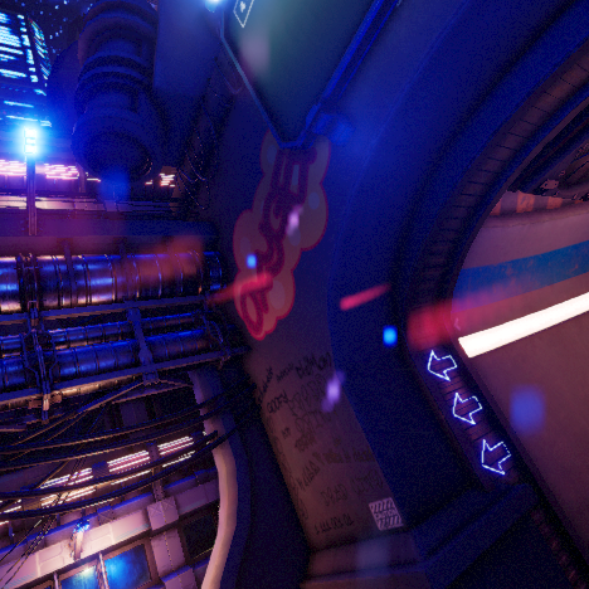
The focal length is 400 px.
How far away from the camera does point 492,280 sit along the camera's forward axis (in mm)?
15133

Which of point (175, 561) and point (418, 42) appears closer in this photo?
point (418, 42)

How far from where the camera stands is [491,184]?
1119 cm

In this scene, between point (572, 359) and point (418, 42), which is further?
point (572, 359)

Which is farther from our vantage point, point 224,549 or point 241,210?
point 241,210

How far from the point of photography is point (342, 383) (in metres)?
10.2

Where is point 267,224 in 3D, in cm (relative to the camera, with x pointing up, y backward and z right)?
(212, -1225, -80)

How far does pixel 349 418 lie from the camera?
10.1m

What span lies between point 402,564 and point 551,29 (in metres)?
11.4

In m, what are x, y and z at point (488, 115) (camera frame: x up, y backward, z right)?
(4.11, -9.03, 4.47)

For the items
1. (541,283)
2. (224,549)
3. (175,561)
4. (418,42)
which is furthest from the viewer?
(541,283)

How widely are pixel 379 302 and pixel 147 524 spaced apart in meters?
10.3

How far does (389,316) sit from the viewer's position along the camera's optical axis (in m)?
11.7

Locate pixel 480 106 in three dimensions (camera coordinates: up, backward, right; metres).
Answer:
(4.37, -9.18, 4.33)

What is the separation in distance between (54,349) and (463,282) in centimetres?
1290

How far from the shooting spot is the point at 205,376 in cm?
1342

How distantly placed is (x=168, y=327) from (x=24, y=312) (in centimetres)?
415

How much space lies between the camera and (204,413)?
13.3 meters

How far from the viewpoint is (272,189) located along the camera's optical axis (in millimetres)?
11856

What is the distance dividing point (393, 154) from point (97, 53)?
35.6 ft

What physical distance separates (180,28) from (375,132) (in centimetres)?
1180

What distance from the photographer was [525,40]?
799 centimetres

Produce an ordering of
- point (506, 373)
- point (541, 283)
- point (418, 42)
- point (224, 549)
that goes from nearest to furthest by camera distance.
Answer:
point (418, 42)
point (224, 549)
point (506, 373)
point (541, 283)
